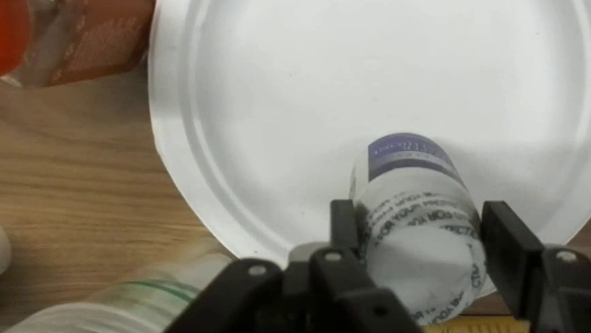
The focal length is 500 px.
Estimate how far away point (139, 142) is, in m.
0.272
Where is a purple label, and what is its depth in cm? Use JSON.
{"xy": [401, 149], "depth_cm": 18.9}
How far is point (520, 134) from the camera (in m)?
0.237
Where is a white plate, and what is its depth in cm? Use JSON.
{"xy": [356, 28], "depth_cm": 23.5}
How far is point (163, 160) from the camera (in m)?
0.249
